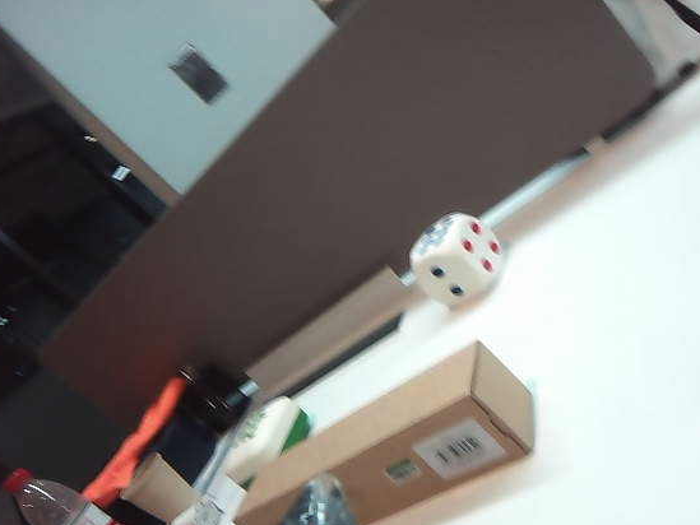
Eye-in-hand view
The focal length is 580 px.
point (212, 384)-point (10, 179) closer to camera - point (212, 384)
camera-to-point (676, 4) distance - 26 in
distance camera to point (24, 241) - 141 in
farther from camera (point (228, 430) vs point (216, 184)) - point (228, 430)
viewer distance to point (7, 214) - 141 in
